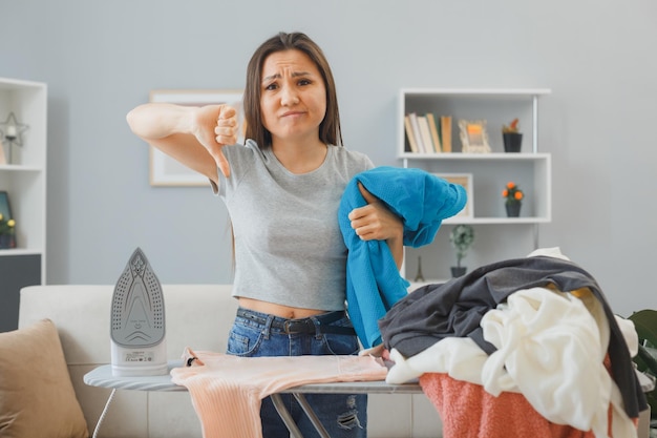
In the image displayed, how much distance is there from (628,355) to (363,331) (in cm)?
57

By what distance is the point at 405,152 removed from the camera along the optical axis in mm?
4746

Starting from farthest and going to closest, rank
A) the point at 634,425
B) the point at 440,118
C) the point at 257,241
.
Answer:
the point at 440,118 → the point at 257,241 → the point at 634,425

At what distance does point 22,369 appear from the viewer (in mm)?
2584

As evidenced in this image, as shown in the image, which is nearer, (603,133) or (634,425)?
(634,425)

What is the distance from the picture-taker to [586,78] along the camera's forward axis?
4.94 meters

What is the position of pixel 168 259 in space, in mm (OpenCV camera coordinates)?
(-899, 230, 4895)

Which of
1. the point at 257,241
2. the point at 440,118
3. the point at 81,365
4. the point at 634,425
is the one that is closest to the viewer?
the point at 634,425

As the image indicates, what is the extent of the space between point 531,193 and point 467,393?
12.1ft

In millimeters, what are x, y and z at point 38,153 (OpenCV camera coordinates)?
(-1584, -355, 4754)

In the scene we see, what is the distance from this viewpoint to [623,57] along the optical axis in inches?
195

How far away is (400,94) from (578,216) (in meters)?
1.25

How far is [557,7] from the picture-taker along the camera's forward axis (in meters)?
4.91

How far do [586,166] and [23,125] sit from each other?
3.16 meters

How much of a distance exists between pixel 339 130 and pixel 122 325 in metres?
0.65

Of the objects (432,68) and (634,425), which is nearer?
(634,425)

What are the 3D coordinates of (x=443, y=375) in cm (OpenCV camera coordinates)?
(19, 25, 142)

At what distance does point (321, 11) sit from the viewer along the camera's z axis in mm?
4895

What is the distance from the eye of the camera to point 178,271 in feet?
16.1

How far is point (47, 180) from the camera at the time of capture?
4.96m

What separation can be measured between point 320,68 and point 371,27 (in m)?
3.14

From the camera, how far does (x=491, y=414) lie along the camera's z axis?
136 centimetres

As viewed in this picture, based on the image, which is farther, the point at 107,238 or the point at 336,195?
the point at 107,238
